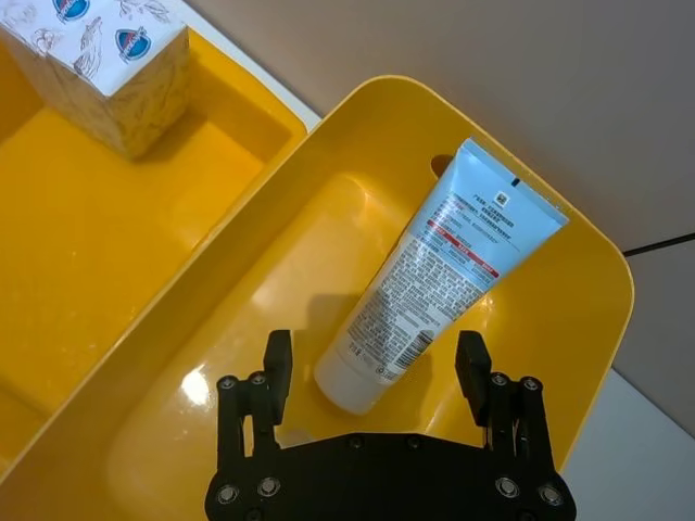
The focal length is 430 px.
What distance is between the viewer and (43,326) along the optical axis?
0.27 m

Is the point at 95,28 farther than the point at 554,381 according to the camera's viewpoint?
No

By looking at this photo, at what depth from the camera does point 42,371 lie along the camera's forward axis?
0.27 meters

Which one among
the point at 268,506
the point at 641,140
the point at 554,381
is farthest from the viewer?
the point at 554,381

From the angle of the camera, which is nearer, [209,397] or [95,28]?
[95,28]

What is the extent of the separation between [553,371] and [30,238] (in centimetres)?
34.9

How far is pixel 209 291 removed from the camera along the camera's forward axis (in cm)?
25.9

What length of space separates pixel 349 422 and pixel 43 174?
0.28 m

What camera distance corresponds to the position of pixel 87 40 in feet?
0.69

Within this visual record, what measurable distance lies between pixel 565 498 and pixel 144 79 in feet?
0.85

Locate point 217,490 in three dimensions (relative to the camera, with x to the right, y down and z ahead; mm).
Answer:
(-34, 59, 108)

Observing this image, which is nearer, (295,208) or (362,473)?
(362,473)

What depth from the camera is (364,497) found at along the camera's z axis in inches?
4.15

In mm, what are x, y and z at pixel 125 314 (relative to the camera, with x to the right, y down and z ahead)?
(-151, 36, 286)

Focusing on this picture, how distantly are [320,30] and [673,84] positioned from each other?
19.8 cm

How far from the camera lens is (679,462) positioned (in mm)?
362

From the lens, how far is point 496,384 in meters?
0.14

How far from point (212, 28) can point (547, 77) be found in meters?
0.26

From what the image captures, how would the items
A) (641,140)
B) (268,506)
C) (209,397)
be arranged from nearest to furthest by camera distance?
(268,506)
(641,140)
(209,397)

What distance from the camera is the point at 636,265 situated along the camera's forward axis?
25.9cm

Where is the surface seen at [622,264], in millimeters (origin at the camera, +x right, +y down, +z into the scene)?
(160, 2, 248)

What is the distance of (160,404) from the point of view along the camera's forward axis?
27.9cm

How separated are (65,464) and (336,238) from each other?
21.5 centimetres
